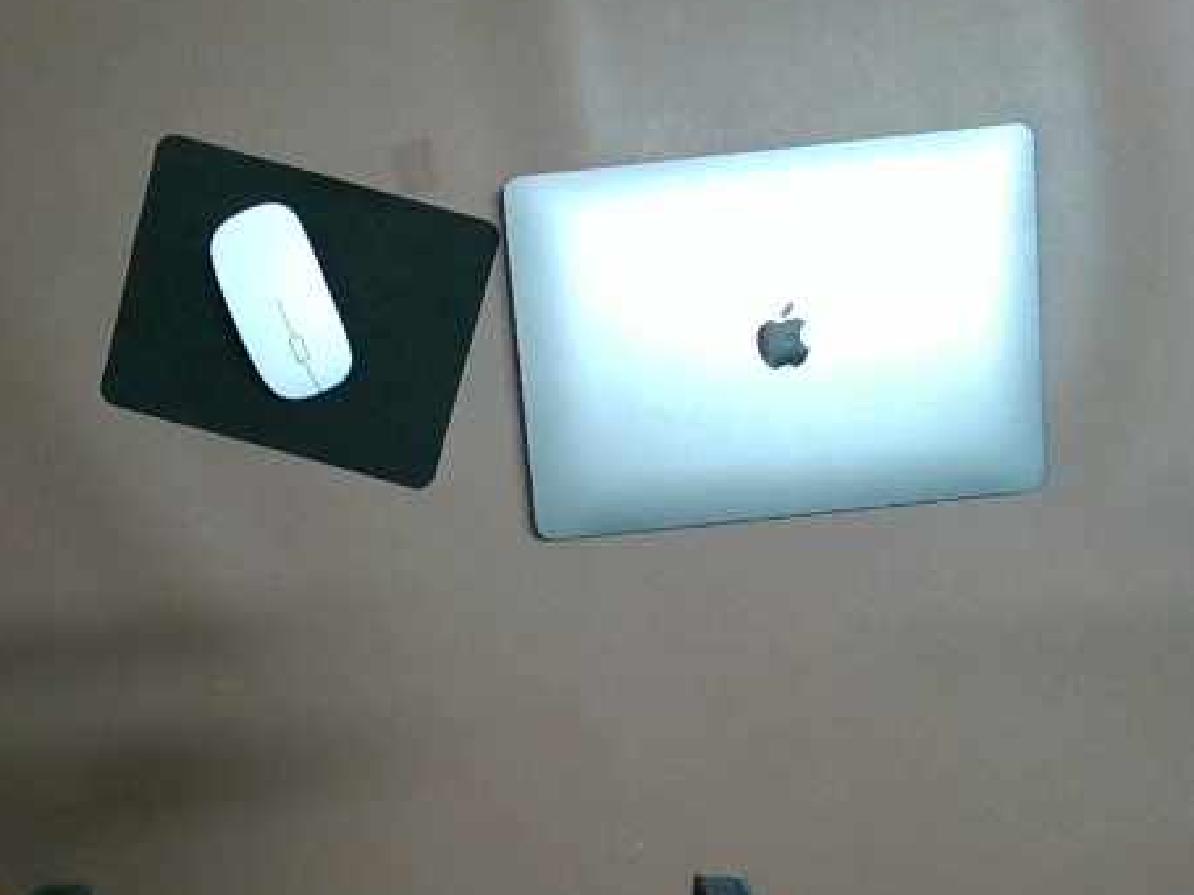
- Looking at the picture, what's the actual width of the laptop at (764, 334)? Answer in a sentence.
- The laptop at (764, 334) is roughly 0.209 m across.
